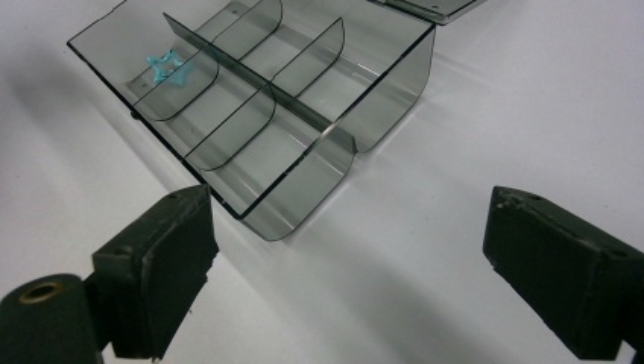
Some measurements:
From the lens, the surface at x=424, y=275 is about 5.6 in away.
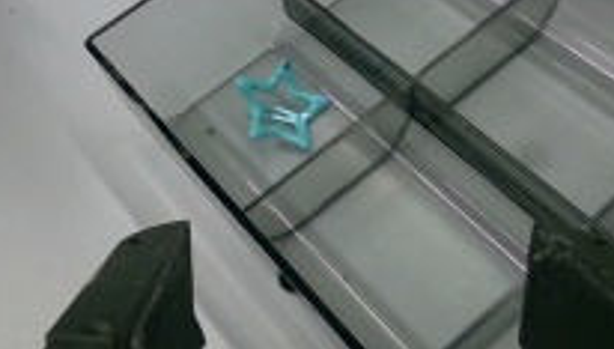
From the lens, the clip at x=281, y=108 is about 8.2 in away.
